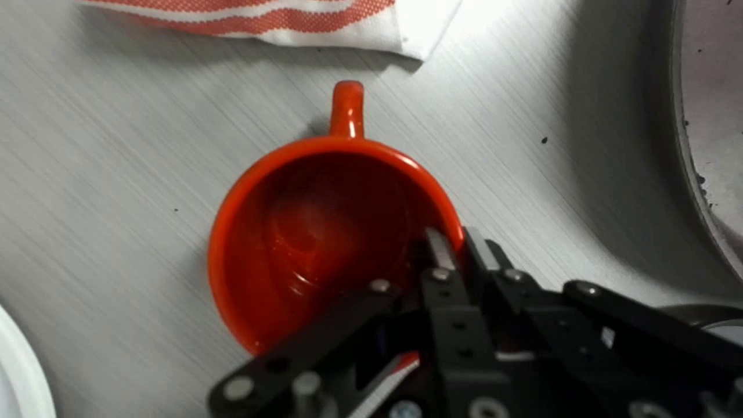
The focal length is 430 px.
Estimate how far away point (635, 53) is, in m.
0.24
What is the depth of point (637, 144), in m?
0.24
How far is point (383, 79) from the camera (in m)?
0.23
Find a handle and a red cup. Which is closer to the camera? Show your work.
Handle: pixel (346, 116), depth ≈ 17.3 cm
Red cup: pixel (328, 208), depth ≈ 21.0 cm
Depths: 17.3 < 21.0
Closer to the camera: handle
